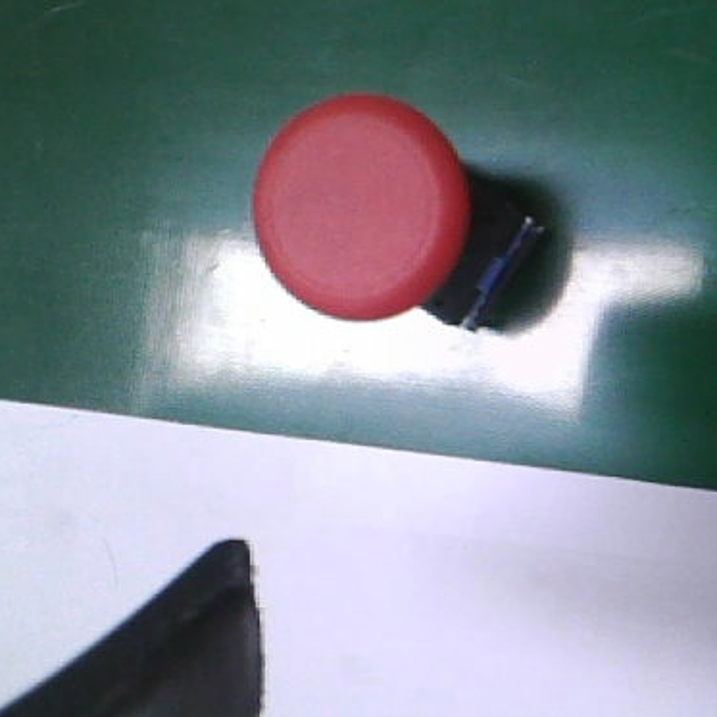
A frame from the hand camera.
**What would you say the width of the red button is in mm? Leave out the unit.**
37

**From where this photo was taken, how far away is the red button in mm? Leave out the unit.**
158

